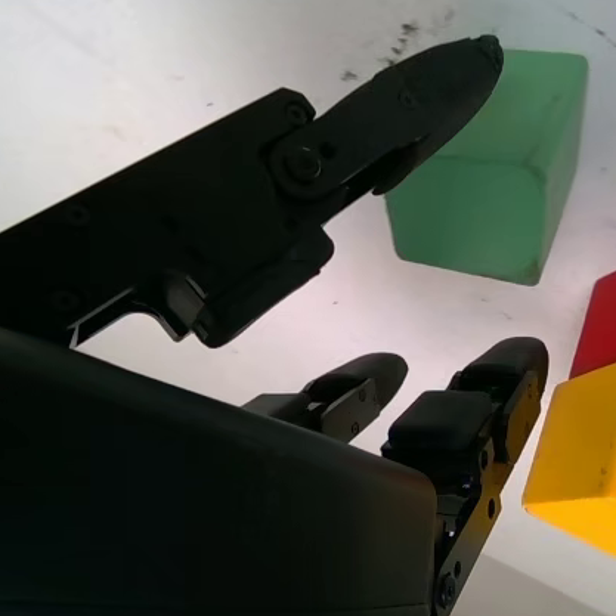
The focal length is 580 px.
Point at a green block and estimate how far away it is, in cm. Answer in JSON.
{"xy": [491, 167], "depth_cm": 14.6}
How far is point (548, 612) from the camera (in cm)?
78.4
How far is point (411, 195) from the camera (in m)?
0.165
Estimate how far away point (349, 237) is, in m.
0.284
